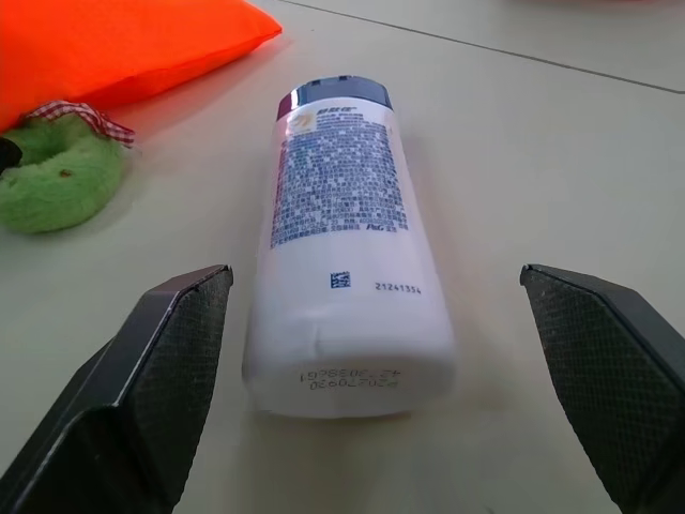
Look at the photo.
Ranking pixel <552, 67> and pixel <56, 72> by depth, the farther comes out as pixel <552, 67>.
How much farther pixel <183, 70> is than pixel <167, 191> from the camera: 5 cm.
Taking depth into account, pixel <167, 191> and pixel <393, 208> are 11 cm apart.
